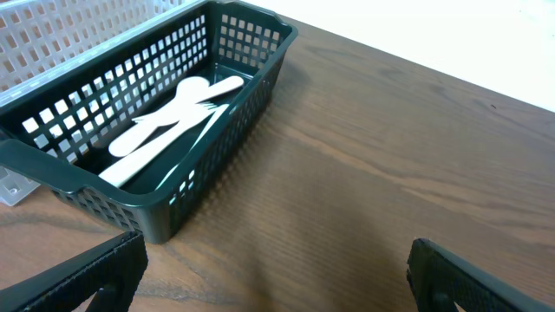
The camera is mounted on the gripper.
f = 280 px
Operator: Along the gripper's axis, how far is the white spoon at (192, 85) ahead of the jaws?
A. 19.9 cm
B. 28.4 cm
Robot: B
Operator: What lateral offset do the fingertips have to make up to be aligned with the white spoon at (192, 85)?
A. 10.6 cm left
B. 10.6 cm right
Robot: A
